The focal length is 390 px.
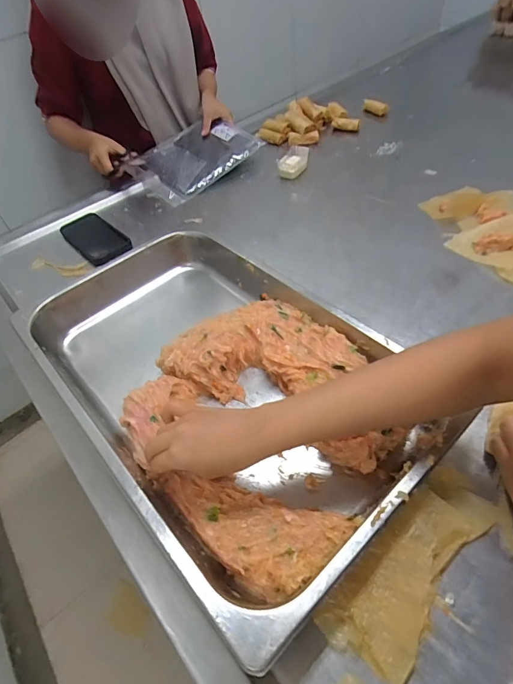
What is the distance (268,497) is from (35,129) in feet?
3.663

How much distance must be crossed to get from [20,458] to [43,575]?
1.359 feet

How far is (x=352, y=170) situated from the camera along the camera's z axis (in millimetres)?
871

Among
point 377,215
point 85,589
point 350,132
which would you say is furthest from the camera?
point 85,589

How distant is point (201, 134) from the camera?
94.9cm

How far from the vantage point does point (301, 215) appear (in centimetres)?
75.8

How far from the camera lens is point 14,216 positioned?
3.804 feet

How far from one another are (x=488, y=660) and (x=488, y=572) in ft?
0.218

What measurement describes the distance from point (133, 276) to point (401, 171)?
2.026ft

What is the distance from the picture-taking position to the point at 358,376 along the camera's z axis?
14.03 inches

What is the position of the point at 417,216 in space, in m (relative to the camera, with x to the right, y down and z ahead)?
(0.302, -0.235, 0.737)

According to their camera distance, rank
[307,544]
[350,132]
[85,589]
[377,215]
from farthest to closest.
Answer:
[85,589] → [350,132] → [377,215] → [307,544]

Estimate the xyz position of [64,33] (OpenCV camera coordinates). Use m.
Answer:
(-0.399, -0.644, 0.822)

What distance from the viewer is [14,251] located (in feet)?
2.529

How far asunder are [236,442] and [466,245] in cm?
53.9

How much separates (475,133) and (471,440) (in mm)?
1205

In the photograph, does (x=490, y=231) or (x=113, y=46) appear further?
(x=113, y=46)

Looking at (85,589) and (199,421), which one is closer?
(199,421)

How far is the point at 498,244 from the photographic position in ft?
2.087

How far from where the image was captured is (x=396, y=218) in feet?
2.424

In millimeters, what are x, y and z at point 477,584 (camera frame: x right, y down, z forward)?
(199, 220, 358)

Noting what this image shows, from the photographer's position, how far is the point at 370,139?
922 millimetres
